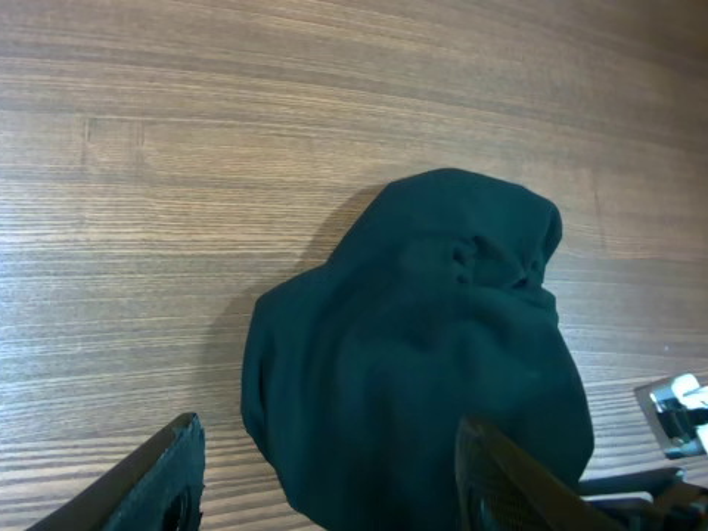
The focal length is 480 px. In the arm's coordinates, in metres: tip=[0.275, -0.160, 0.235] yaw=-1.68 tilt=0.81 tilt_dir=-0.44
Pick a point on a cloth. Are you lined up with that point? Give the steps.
Cloth: pixel (407, 339)
Spot straight below the gripper: (210, 416)
Gap right in the picture ≈ 0.129 m
Gap up in the picture ≈ 0.053 m
Picture right, in the arm's axes = (cos(yaw), sin(yaw)) = (cos(-1.68), sin(-1.68)) = (-0.109, -0.994)
Picture up, in the arm's axes = (-sin(yaw), cos(yaw)) = (0.994, -0.109)
Move = gap right * picture right + gap up * picture up = 0.129 * (-0.109, -0.994) + 0.053 * (0.994, -0.109) = (0.039, -0.134) m
New position = tip + move = (0.275, -0.160) + (0.039, -0.134) = (0.314, -0.294) m
Distance to move = sqrt(0.039^2 + (-0.134)^2) = 0.140 m
Lined up (within 0.02 m)? 0.140 >= 0.02, so no
